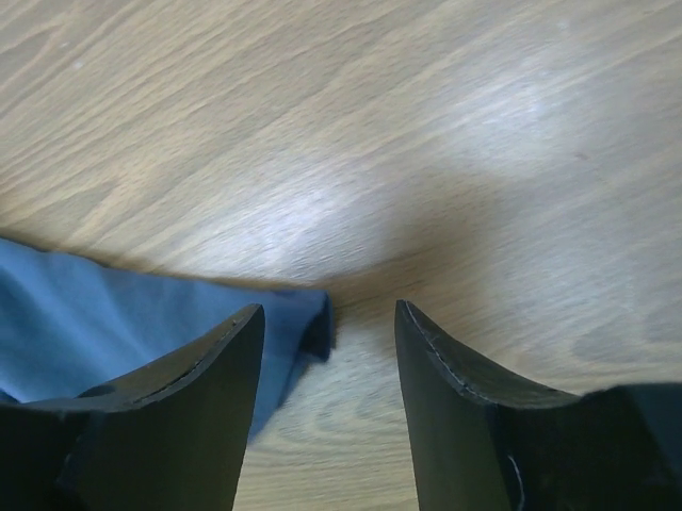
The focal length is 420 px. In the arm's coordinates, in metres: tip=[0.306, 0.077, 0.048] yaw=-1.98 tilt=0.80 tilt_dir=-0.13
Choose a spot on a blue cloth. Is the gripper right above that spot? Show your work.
Blue cloth: pixel (81, 324)
Spot straight below the gripper: (346, 299)
Offset right in the picture ≈ -0.125 m
Offset up in the picture ≈ -0.015 m
Picture right, in the arm's axes = (cos(yaw), sin(yaw)) = (cos(-1.98), sin(-1.98)) = (-0.398, -0.917)
Picture up, in the arm's axes = (-sin(yaw), cos(yaw)) = (0.917, -0.398)
Move = offset right · picture right + offset up · picture up = -0.125 · (-0.398, -0.917) + (-0.015) · (0.917, -0.398) = (0.036, 0.121) m
Target = tip + move = (0.306, 0.077) + (0.036, 0.121) = (0.342, 0.198) m
Length of the move = √(0.036² + 0.121²) = 0.126 m
Lined up (within 0.02 m)? 0.126 ≥ 0.02, so no
